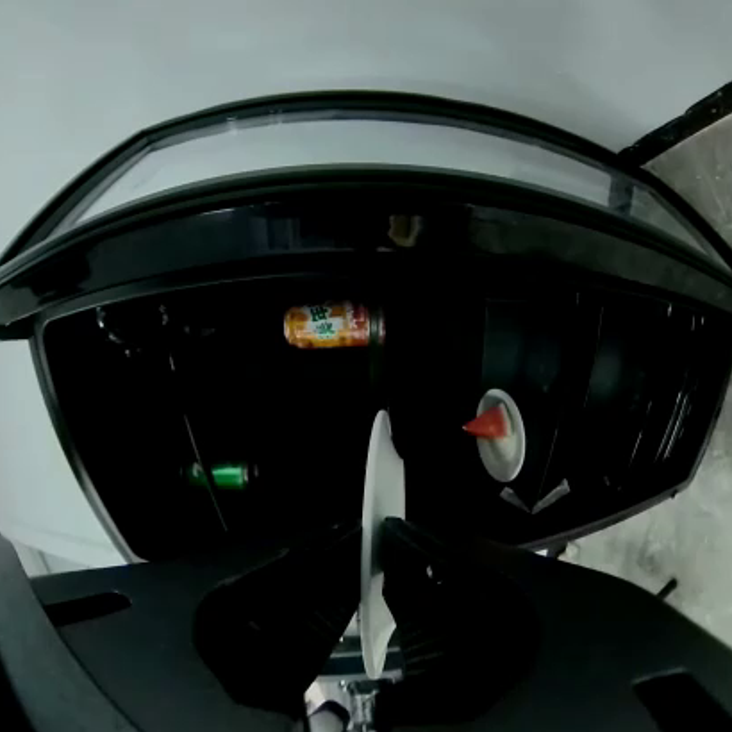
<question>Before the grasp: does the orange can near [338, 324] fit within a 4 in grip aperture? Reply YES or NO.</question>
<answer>YES</answer>
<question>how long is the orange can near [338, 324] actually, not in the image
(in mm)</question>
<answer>122 mm</answer>
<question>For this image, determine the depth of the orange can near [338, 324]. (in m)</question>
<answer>0.322 m</answer>
